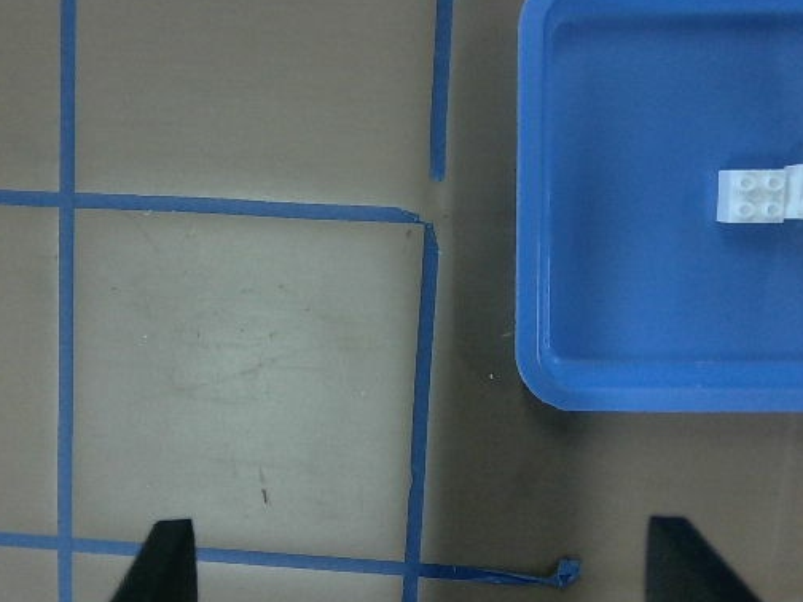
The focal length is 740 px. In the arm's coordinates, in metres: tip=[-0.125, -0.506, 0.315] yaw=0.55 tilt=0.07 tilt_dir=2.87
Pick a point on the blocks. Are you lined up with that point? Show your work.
Blocks: at (786, 193)
Where the gripper would land: (413, 316)
Offset right in the image ≈ 0.223 m
Offset up in the image ≈ 0.075 m
Image right, in the arm's axes = (cos(yaw), sin(yaw)) = (cos(0.55), sin(0.55)) = (0.853, 0.523)
Image up, in the arm's axes = (-sin(yaw), cos(yaw)) = (-0.523, 0.853)
Move = offset right * image right + offset up * image up = 0.223 * (0.853, 0.523) + 0.075 * (-0.523, 0.853) = (0.151, 0.181) m
New position = tip + move = (-0.125, -0.506) + (0.151, 0.181) = (0.026, -0.325) m
Length of the move = sqrt(0.151^2 + 0.181^2) = 0.236 m
Lined up (within 0.02 m)? 0.236 >= 0.02, so no
